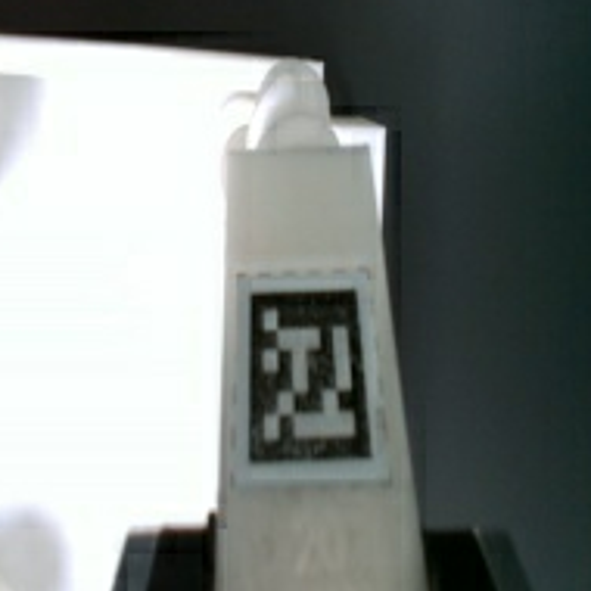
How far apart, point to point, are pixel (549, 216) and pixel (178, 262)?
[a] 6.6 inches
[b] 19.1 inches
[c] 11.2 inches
a
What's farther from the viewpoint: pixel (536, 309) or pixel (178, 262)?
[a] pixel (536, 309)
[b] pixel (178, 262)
a
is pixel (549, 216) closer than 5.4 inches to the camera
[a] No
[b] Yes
a
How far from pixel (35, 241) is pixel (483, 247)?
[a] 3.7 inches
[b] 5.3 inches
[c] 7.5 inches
c
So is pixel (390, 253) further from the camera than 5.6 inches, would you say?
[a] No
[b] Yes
b
